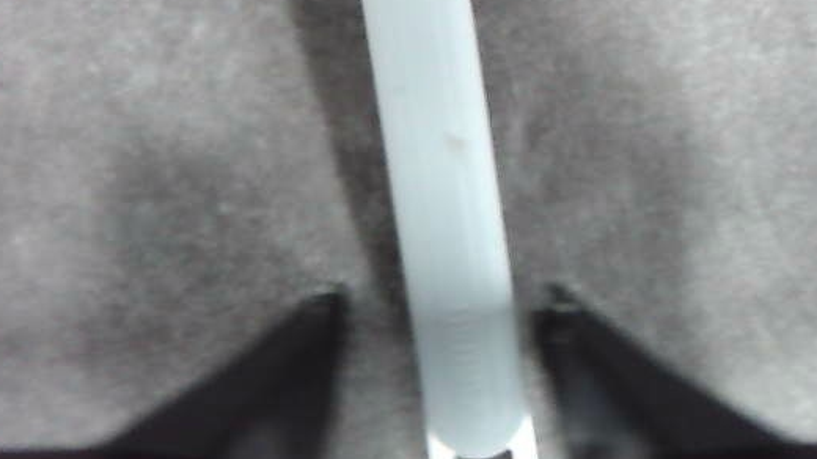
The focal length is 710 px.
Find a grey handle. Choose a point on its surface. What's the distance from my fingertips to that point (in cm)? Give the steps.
Where the fingertips would meet: at (441, 310), depth ≈ 13.3 cm
Grey handle: at (440, 132), depth ≈ 10.9 cm
Ahead = object depth − fingertip depth = 10.9 − 13.3 = -2.4 cm
Right of the fingertips ≈ 0.0 cm
Down from the fingertips ≈ -3.2 cm
Distance = √(ahead² + right² + down²) = √((-2.4)² + 0.0² + (-3.2)²) = 4.0 cm
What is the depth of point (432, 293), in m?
0.110
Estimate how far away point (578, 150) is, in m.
0.138
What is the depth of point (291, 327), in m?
0.111
